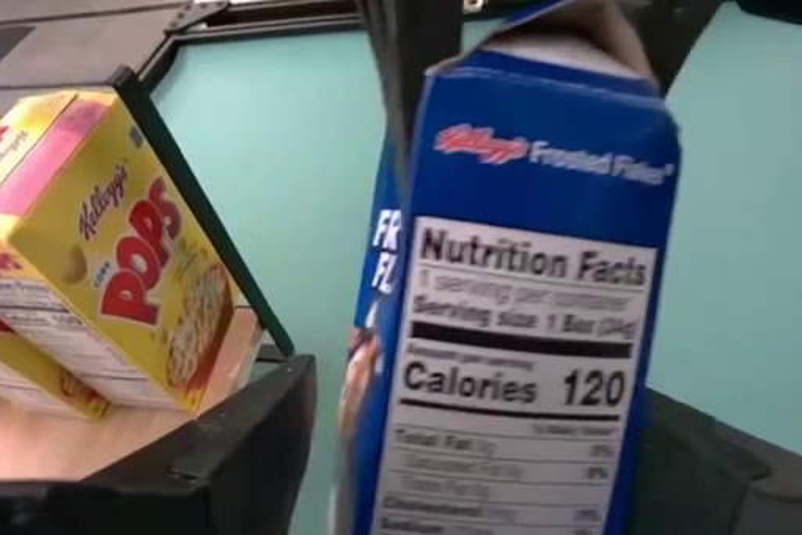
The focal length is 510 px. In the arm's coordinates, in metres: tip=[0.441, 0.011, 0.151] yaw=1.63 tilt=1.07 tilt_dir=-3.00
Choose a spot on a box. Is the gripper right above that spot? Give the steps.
Box: at (54, 227)
Going straight down, the gripper lands at: (440, 376)
Offset right in the image ≈ -0.114 m
Offset up in the image ≈ 0.057 m
Image right, in the arm's axes = (cos(yaw), sin(yaw)) = (cos(1.63), sin(1.63)) = (-0.059, 0.998)
Image up, in the arm's axes = (-sin(yaw), cos(yaw)) = (-0.998, -0.059)
Move = offset right × image right + offset up × image up = -0.114 × (-0.059, 0.998) + 0.057 × (-0.998, -0.059) = (-0.050, -0.117) m
New position = tip + move = (0.441, 0.011) + (-0.050, -0.117) = (0.391, -0.106) m
Distance to move = √((-0.050)² + (-0.117)²) = 0.127 m
Lined up (within 0.02 m)? 0.127 ≥ 0.02, so no
